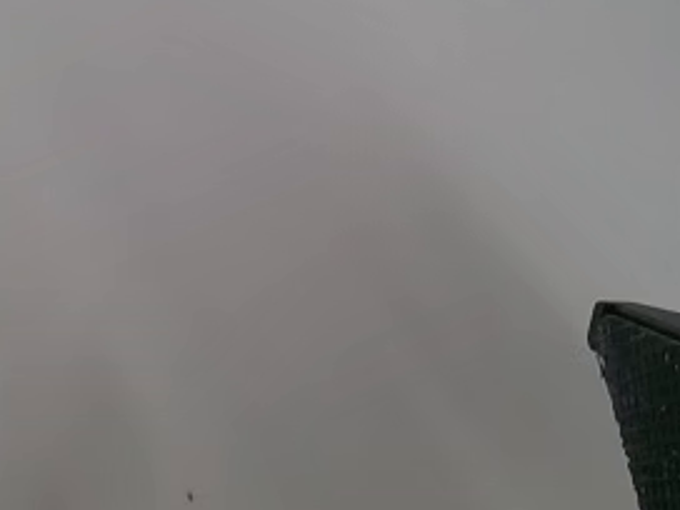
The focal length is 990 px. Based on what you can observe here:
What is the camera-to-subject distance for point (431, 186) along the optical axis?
0.18 metres

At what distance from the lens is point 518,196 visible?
0.581 ft

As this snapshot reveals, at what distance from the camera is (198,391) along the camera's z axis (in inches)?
5.95

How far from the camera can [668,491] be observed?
9.5 cm

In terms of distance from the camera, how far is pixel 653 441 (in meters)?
0.10

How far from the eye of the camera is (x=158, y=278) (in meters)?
0.16

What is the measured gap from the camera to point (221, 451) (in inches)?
5.76
